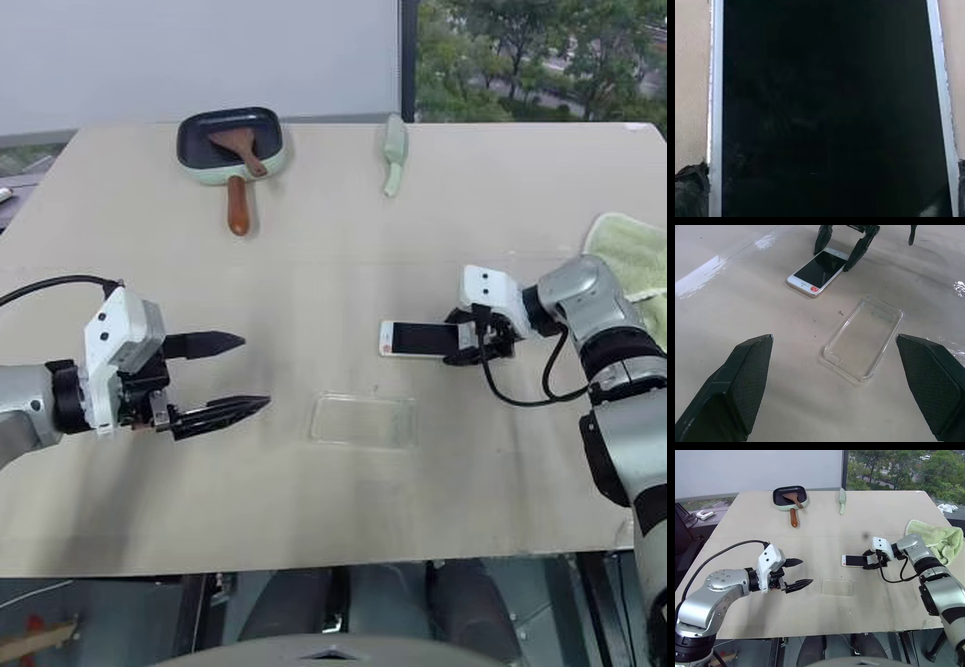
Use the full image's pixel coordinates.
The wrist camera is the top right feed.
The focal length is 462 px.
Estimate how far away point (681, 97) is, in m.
0.114
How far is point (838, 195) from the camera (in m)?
0.101
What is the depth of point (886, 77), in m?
0.108
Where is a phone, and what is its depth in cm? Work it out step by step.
Position in the image: (830, 95)
Edge pixels: (709, 106), (950, 106)
Span in pixels = 950 − 709 = 241 px
Actual span ≈ 5.6 cm
Depth = focal length × actual span ÷ span in pixels = 462 × 5.6 ÷ 241 = 10.7 cm
